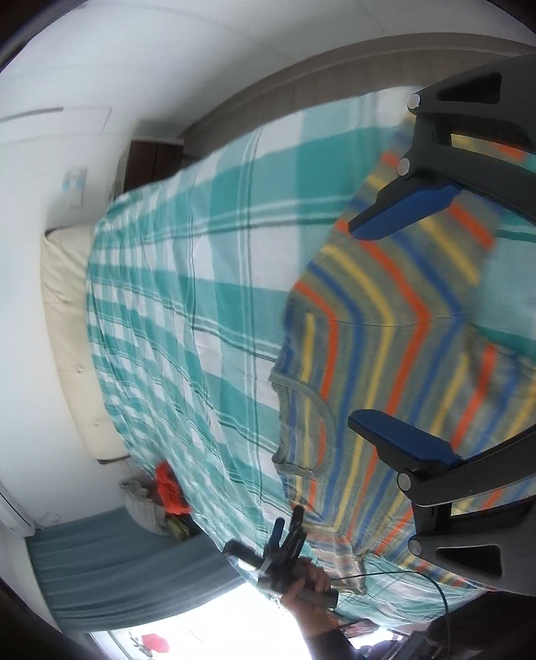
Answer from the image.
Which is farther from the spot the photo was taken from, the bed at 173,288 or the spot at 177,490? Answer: the spot at 177,490
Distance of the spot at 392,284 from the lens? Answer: approx. 7.8 inches
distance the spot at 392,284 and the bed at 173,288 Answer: approx. 18.9 inches
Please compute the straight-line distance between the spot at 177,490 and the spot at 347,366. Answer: approx. 54.8 inches
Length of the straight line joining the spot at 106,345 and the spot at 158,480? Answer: approx. 33.0 inches
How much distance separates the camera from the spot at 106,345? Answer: approx. 42.6 inches
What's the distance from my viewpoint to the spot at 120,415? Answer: approx. 50.5 inches
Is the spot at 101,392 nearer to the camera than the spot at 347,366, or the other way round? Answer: the spot at 347,366
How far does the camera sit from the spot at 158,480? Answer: approx. 46.2 inches
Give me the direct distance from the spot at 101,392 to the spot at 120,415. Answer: approx. 7.3 inches
